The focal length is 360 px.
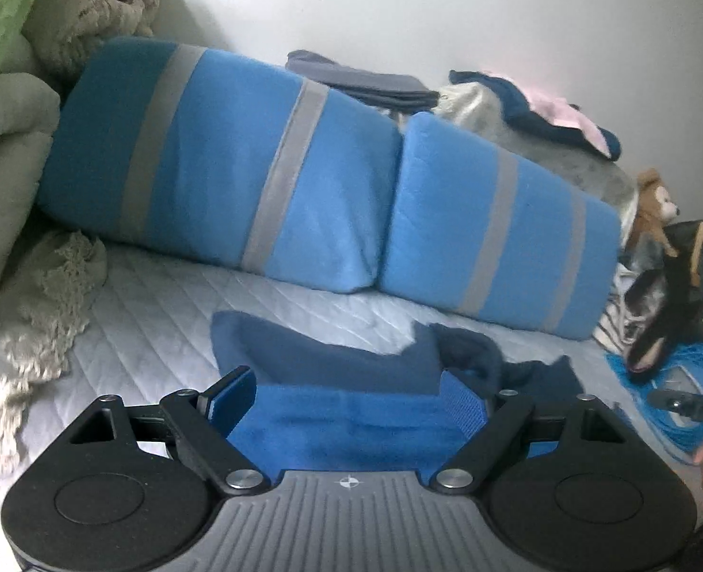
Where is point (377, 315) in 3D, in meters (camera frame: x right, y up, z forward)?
(0.041, -0.046, 0.541)

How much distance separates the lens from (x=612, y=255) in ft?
2.075

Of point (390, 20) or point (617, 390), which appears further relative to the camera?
point (390, 20)

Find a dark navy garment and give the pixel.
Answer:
[331,356]

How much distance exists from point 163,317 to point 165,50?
15.52 inches

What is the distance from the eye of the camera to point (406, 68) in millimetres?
731

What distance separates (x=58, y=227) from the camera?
0.394m

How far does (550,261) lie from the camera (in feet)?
1.958

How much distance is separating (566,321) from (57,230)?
94.4 cm

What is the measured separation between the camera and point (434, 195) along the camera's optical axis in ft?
1.785

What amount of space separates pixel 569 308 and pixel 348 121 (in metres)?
0.562

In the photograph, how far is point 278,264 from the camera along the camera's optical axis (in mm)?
506

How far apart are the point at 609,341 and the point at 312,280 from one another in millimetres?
696

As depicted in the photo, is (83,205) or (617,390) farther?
(617,390)

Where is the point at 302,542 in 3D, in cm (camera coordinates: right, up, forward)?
(-0.8, -4.0, 4.4)

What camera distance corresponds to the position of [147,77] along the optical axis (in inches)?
14.72

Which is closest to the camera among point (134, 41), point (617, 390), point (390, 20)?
point (134, 41)

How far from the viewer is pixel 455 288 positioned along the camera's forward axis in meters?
0.580

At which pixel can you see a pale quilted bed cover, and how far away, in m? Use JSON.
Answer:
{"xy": [159, 308], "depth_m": 0.398}

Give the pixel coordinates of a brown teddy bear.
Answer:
[655,203]

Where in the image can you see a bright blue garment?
(350,432)
